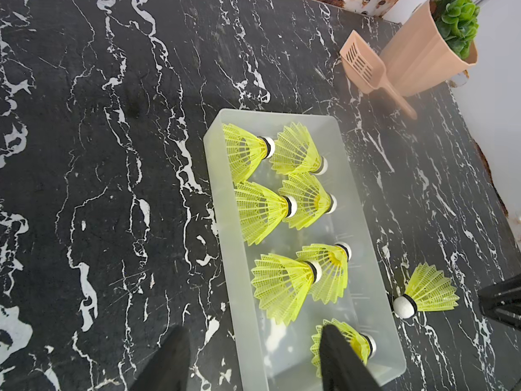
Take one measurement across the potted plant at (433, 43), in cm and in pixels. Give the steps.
Physical size: about 12.6 cm
Edges: (412, 13), (455, 74)
Apparent size = sqrt((455 - 412)^2 + (74 - 13)^2) = 75 px
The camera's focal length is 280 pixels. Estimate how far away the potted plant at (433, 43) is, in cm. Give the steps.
Depth = focal length * physical size / apparent size = 280 * 12.6 / 75 = 47.0 cm
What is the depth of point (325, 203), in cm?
34.4
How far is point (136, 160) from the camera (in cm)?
29.4
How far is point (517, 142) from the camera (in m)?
0.644
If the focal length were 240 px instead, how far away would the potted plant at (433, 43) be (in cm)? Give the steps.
Depth = focal length * physical size / apparent size = 240 * 12.6 / 75 = 40.3 cm
